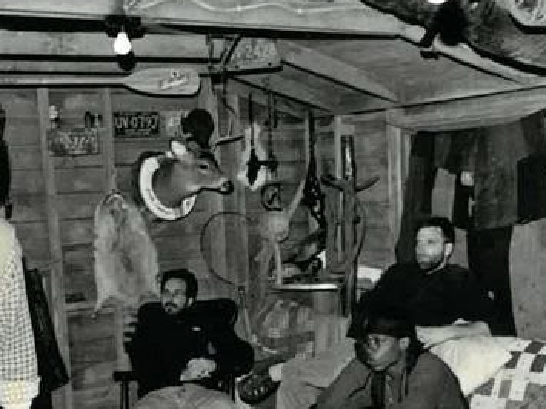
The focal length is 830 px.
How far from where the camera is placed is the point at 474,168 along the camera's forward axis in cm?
583

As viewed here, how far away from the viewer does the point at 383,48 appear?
19.2 feet

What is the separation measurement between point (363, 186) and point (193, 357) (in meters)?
2.08

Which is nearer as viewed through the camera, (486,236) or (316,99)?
(486,236)

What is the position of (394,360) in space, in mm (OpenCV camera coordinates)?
(684, 879, 4675)

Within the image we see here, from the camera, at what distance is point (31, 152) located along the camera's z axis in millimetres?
6771

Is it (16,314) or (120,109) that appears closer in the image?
(16,314)

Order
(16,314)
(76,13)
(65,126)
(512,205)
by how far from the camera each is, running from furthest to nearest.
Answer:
(65,126), (512,205), (76,13), (16,314)

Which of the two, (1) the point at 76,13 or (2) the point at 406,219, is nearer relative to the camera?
(1) the point at 76,13

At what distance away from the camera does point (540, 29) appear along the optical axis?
449 cm

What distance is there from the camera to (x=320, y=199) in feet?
24.2

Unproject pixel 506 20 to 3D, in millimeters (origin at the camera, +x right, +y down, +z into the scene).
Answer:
(1234, -971, 4384)

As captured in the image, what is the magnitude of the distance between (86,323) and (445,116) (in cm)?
342

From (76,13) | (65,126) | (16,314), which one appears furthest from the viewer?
(65,126)

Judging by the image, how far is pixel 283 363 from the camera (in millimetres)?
6061

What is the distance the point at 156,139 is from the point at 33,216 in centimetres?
128

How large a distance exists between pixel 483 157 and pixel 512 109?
17.4 inches

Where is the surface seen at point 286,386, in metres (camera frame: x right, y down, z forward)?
(0.09, 1.24, 5.64)

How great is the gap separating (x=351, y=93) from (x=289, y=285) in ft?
5.49

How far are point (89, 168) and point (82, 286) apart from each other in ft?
3.29

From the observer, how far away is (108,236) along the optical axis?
7004mm

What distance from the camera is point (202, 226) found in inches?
295

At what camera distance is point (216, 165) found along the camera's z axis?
23.8 feet
